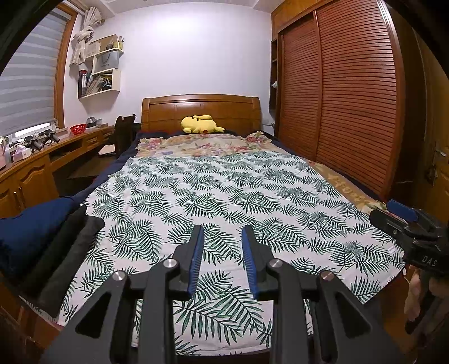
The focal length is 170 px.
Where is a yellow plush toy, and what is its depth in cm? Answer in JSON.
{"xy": [200, 124], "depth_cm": 176.4}
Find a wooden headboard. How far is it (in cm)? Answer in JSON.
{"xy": [200, 107], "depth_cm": 189.2}
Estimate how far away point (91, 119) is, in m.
1.64
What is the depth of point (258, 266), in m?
0.08
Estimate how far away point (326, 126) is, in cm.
103.6
